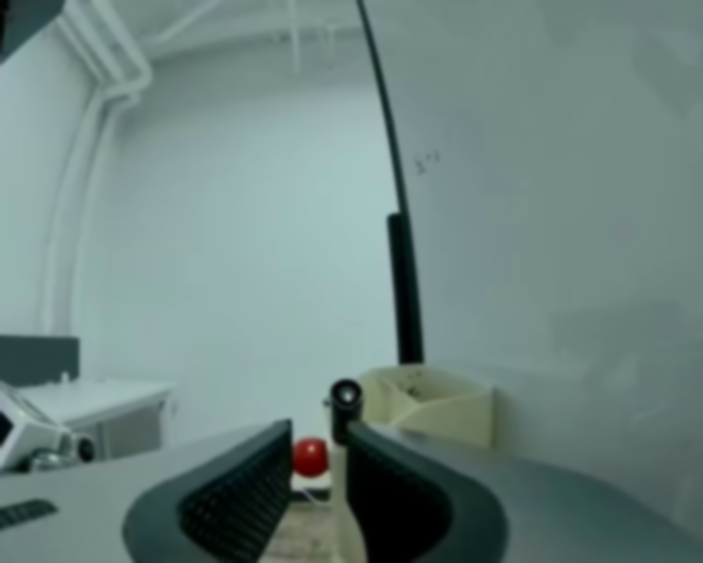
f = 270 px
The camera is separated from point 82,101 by 1.2 m.
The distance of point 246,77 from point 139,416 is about 2.6 m.
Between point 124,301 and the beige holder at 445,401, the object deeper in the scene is point 124,301.
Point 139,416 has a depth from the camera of 1.3 m.
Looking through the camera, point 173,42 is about 1.6 m away.
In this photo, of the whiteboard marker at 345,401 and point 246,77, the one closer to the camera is the whiteboard marker at 345,401.
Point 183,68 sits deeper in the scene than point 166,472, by 1.7 m.
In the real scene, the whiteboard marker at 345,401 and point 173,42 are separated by 2.9 m, point to point.
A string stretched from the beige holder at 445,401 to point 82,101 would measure 2.6 m.
